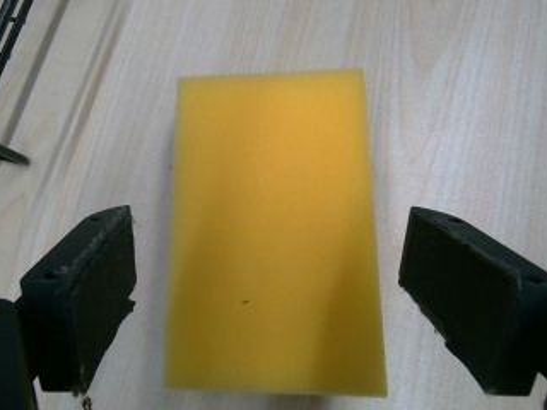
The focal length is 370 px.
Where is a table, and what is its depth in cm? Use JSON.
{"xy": [472, 103], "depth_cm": 16.3}
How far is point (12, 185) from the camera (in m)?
0.175
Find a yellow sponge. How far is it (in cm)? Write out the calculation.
Location: (272, 231)
Edges: (171, 233), (375, 233)
Apparent span = 375 - 171 = 204 px
True span ≈ 6.8 cm
Depth = focal length × true span / apparent span = 370 × 6.8 / 204 = 12.3 cm
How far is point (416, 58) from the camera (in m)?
0.171
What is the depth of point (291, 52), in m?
0.177
